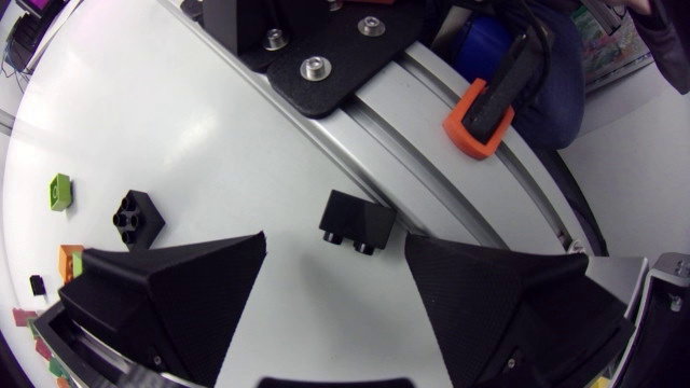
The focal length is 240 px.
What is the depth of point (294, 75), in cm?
10.7
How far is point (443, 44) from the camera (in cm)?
15.6
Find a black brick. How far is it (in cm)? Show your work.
Location: (358, 224)
Opposite edges: (323, 213), (389, 234)
Size in pixels = √((389 − 323)² + (234 − 213)²) = 69 px
Actual size ≈ 3.2 cm
Depth = focal length × actual size ÷ size in pixels = 240 × 3.2 ÷ 69 = 11.1 cm
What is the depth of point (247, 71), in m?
0.139
